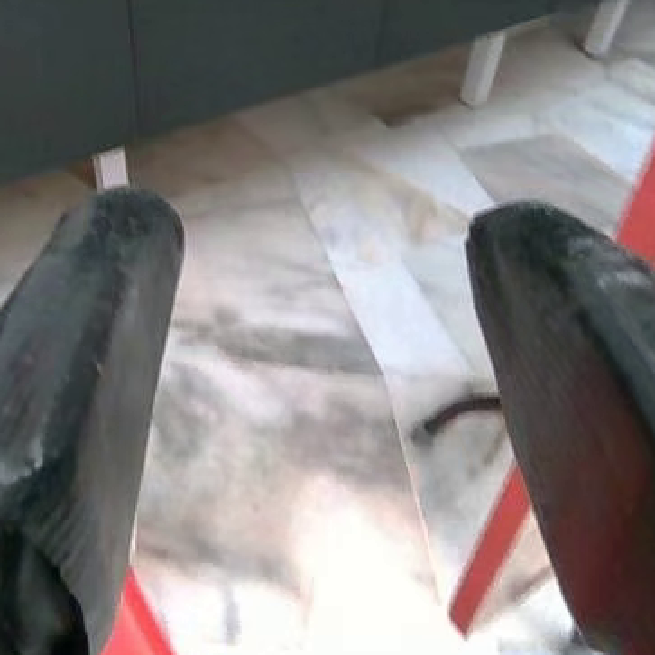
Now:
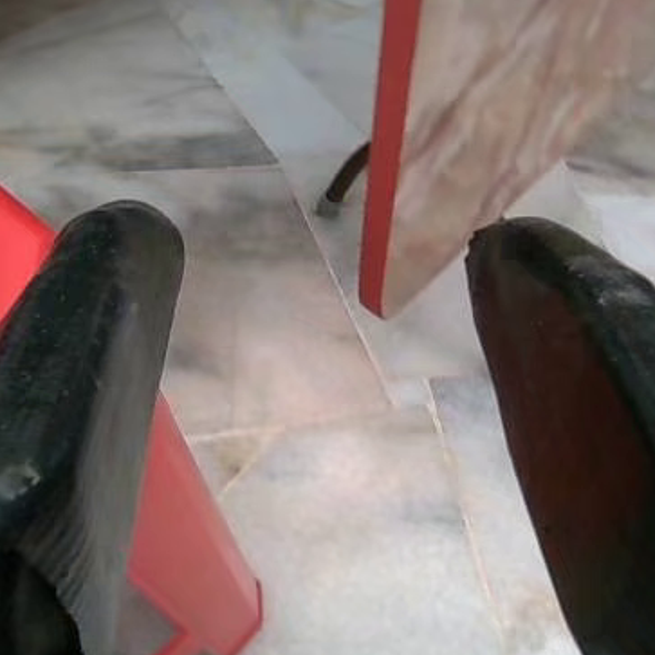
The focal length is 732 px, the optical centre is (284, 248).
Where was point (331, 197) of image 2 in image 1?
[428, 427]
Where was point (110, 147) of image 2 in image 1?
[232, 331]
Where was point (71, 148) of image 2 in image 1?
[197, 327]
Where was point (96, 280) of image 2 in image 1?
on the gripper
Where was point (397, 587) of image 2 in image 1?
out of view
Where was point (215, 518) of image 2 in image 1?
out of view
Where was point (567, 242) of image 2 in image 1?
on the gripper
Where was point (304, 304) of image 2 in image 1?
[387, 532]
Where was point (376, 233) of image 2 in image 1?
[476, 593]
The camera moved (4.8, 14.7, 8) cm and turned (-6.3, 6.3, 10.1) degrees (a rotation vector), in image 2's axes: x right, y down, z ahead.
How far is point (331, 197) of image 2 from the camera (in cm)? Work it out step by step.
In image 1: (428, 427)
Lens distortion: small
Corrected for the turn = (428, 427) rotated by (6.3, -6.3, -10.1) degrees = (365, 322)
Parallax in y = 322 − 197 = 125 px
Pixels from centre = 322 − 248 = 74 px
Depth = (focal length × move down − pixels from centre × move ahead) ÷ parallax = (732 × 14.7 − 74 × 8) ÷ 125 = (10760.4 − 592) ÷ 125 = 10168.4 ÷ 125 = 81.3 cm
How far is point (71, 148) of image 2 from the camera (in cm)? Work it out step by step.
In image 1: (197, 327)
Lens distortion: small
Corrected for the turn = (197, 327) rotated by (6.3, -6.3, -10.1) degrees = (124, 269)
Parallax in y = 269 − 148 = 121 px
Pixels from centre = 269 − 248 = 21 px
Depth = (focal length × move down − pixels from centre × move ahead) ÷ parallax = (732 × 14.7 − 21 × 8) ÷ 121 = (10760.4 − 168) ÷ 121 = 10592.4 ÷ 121 = 87.5 cm
